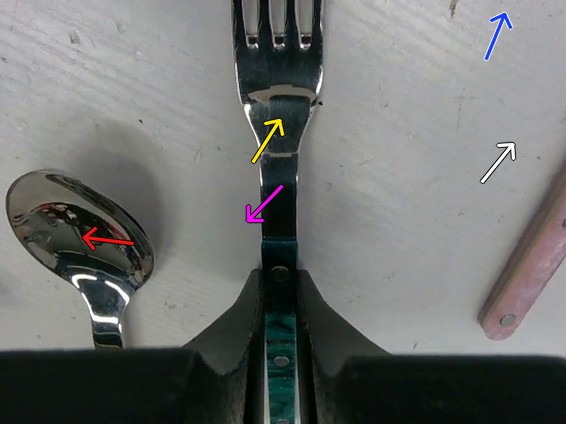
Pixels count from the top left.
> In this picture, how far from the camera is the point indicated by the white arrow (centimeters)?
about 12.4 centimeters
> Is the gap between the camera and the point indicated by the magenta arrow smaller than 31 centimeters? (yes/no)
yes
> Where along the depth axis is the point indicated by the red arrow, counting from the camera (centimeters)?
about 11.4 centimeters
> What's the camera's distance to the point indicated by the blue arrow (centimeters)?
about 10.5 centimeters
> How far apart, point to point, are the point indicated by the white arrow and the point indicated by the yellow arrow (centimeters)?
about 7.3 centimeters
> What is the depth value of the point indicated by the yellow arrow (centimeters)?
about 11.4 centimeters
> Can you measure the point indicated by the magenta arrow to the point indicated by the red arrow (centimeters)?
about 5.1 centimeters
